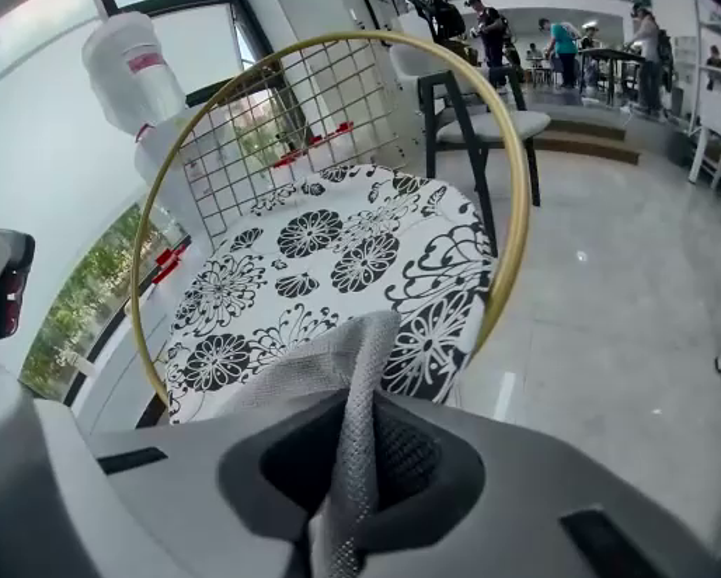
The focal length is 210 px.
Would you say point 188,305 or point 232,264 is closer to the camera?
point 188,305

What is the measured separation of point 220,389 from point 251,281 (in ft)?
0.509

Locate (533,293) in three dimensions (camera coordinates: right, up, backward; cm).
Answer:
(57.3, -1.6, -59.0)

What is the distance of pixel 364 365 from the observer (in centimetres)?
10.2

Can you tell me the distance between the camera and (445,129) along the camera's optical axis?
0.602 meters

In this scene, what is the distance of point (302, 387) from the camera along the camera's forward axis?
120 mm

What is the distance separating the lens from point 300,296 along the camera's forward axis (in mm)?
242

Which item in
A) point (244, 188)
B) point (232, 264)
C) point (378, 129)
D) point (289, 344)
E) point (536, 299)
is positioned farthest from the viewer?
point (378, 129)

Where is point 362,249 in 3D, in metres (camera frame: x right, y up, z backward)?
(0.002, 0.045, -0.235)

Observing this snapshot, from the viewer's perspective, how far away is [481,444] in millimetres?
55

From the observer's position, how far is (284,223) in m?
0.324

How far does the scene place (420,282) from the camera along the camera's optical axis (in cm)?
15.5

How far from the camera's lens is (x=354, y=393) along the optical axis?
0.094 meters

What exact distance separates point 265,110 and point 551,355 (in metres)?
2.228

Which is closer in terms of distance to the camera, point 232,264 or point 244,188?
point 232,264

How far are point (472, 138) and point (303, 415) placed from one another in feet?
2.427

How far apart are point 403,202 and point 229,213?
70.1cm

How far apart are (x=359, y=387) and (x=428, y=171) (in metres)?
0.849

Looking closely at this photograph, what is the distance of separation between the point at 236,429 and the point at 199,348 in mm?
230

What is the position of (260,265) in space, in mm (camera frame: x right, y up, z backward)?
(-151, 35, -301)

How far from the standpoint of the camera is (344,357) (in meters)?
0.116

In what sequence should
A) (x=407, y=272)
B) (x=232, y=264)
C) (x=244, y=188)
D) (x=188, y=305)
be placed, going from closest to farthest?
(x=407, y=272) < (x=188, y=305) < (x=232, y=264) < (x=244, y=188)
